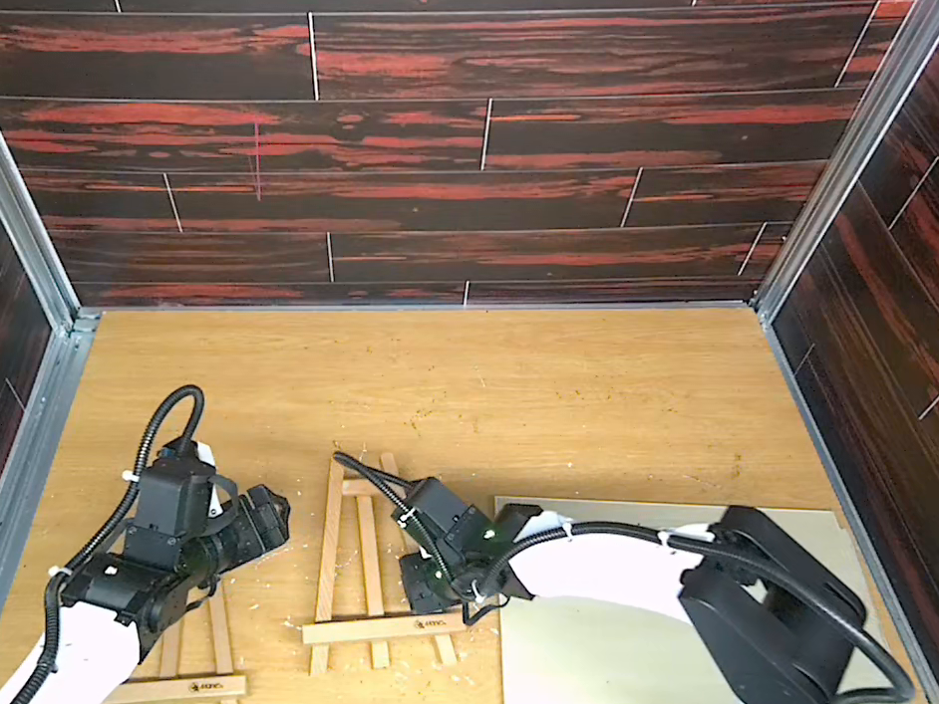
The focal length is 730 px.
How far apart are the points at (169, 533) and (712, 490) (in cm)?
74.3
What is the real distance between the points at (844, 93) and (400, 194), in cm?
59.6
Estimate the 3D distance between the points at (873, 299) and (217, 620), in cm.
94.8
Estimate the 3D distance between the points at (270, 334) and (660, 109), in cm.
65.9
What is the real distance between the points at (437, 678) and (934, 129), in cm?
88.1
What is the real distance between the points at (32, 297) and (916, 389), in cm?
126.5
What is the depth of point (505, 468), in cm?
103.6
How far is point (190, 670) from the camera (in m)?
0.85
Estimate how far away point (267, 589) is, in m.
0.92
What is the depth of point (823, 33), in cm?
88.8
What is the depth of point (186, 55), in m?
0.89
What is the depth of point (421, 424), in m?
1.07
